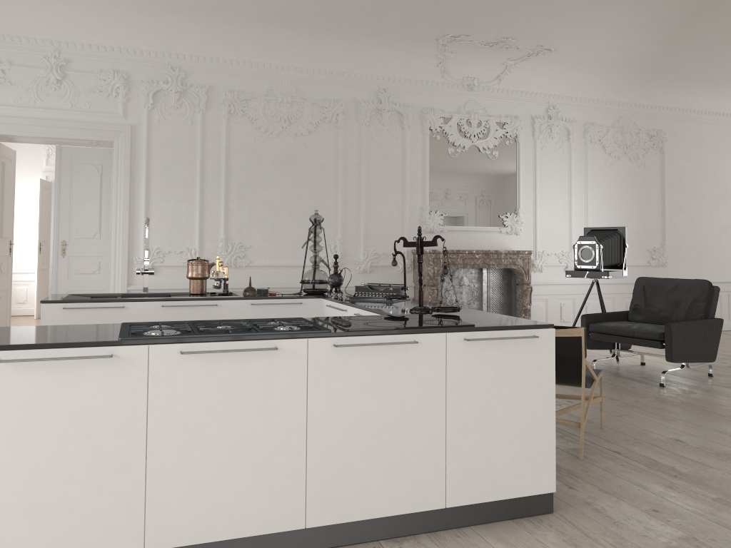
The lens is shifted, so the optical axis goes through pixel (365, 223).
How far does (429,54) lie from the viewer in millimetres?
8119

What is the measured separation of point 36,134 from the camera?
6.74 meters

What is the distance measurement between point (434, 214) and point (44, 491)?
255 inches

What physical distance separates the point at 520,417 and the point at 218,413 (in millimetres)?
1372

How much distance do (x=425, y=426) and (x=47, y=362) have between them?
1.53m

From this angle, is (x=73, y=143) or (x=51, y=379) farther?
(x=73, y=143)

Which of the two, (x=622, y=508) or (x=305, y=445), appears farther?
(x=622, y=508)

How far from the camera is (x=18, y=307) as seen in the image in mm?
11230

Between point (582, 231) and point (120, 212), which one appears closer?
point (120, 212)

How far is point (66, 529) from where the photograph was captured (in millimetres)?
2262

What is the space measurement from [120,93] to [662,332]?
20.0 ft

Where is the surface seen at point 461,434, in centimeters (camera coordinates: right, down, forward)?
(43, 94, 281)

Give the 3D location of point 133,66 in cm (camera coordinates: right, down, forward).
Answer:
(-261, -177, 710)

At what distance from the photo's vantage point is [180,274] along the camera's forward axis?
7.20 m

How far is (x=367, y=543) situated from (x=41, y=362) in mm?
1494

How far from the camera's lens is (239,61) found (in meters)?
7.49

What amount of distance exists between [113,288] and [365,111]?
3656 millimetres

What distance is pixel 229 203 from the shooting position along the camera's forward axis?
292 inches

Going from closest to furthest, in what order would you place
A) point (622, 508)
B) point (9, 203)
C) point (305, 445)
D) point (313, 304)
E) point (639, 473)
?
1. point (305, 445)
2. point (622, 508)
3. point (639, 473)
4. point (313, 304)
5. point (9, 203)

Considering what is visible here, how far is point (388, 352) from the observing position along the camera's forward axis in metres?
2.70

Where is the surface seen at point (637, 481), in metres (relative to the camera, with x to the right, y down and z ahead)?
(1.46, 1.39, 3.39)

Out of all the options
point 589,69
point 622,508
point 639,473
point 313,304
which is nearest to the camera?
point 622,508

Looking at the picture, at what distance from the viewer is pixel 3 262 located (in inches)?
289
